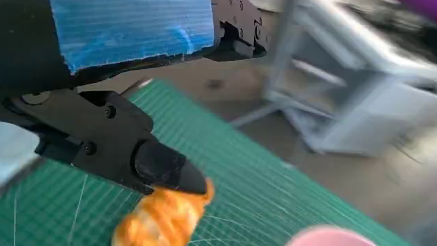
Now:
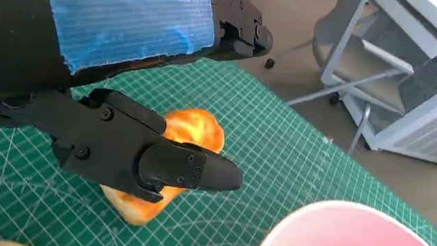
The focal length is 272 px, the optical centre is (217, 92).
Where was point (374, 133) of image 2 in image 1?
[315, 137]
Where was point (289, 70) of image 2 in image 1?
[235, 88]
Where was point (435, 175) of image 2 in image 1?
[368, 168]
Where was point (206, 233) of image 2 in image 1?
out of view
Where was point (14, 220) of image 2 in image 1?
out of view
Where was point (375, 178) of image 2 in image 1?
[329, 191]
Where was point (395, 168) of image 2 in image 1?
[337, 167]
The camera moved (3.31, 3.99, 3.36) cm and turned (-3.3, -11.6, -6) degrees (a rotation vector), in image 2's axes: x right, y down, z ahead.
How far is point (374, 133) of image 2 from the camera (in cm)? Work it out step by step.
In image 1: (315, 137)
Lens distortion: small
Without the rotation = (315, 137) rotated by (3.3, 11.6, 6) degrees = (377, 139)
Shift in y = 139 - 133 = 6 px, too small to triangulate
Depth by eye ≈ 122.1 cm
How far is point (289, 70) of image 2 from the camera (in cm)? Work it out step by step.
In image 1: (235, 88)
Lens distortion: small
Without the rotation = (235, 88) rotated by (3.3, 11.6, 6) degrees = (293, 77)
Shift in y = 77 - 70 = 7 px, too small to triangulate
Depth by eye ≈ 147.8 cm
